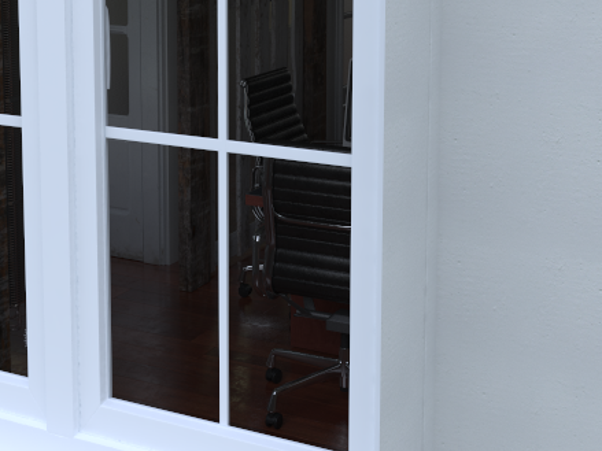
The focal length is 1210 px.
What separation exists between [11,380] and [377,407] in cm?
86

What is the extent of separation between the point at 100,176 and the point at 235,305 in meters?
3.21

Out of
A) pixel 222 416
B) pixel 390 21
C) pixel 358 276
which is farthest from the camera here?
pixel 222 416

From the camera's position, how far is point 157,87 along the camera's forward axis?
587 centimetres

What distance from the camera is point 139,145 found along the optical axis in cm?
601

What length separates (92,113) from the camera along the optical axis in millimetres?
2375

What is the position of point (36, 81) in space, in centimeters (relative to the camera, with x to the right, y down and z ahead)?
(-53, -29, 242)

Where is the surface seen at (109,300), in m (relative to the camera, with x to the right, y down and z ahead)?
(-0.39, 0.15, 2.51)

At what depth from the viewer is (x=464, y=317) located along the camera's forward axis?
226cm

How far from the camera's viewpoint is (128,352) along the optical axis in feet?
16.5

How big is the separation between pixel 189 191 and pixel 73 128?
3.21 m

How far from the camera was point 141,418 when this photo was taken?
8.20 feet

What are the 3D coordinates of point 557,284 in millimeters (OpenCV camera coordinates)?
(446, 99, 2165)

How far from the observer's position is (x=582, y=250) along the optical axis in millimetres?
2130

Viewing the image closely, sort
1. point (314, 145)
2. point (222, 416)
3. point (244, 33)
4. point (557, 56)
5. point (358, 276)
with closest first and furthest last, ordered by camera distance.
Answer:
point (557, 56), point (358, 276), point (222, 416), point (314, 145), point (244, 33)

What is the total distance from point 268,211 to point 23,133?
1.87m

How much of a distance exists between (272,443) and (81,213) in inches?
22.9

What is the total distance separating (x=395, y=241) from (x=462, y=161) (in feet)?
0.76

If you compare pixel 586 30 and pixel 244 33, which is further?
pixel 244 33

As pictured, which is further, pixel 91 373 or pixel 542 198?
pixel 91 373

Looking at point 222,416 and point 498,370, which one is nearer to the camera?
point 498,370

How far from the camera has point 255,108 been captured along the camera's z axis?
5421 millimetres

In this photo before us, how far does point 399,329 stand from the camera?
2.12 meters
